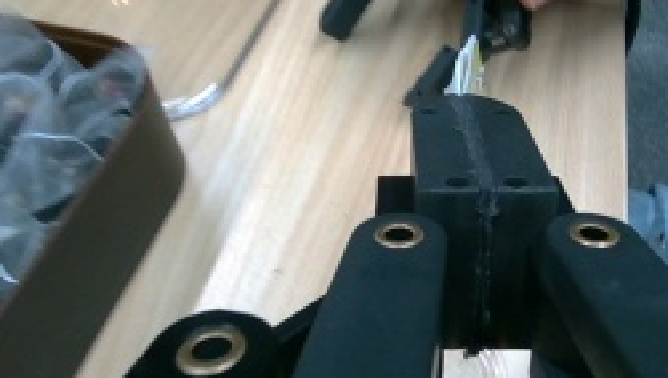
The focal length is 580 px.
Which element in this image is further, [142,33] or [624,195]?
[142,33]

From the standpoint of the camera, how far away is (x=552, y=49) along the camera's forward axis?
0.35m

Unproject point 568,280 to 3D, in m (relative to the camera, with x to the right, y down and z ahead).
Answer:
(0.029, 0.011, 0.069)

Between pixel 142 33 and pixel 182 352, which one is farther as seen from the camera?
pixel 142 33

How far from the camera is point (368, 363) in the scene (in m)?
0.06

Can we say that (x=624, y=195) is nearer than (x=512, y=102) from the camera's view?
Yes

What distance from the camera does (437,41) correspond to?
358mm

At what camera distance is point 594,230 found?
0.08 metres

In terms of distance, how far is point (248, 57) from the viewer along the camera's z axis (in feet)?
1.18

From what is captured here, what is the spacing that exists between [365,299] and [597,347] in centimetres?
2.6

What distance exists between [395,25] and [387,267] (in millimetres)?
319

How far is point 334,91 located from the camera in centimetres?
33.8

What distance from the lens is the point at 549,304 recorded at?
0.252 ft

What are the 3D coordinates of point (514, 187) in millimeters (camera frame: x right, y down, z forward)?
(28, 0, 87)

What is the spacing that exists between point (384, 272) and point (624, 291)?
0.03m

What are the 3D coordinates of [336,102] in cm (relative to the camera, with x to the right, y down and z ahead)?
(0.2, -5.0, 33.3)

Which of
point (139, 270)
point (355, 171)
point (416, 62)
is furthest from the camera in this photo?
point (416, 62)

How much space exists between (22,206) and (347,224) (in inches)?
5.22

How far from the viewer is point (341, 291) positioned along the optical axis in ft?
0.23

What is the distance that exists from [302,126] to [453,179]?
0.780 feet

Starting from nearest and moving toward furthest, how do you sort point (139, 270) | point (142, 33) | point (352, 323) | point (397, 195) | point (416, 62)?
point (352, 323), point (397, 195), point (139, 270), point (416, 62), point (142, 33)

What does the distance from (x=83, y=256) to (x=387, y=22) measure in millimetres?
228

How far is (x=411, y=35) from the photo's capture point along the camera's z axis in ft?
1.19
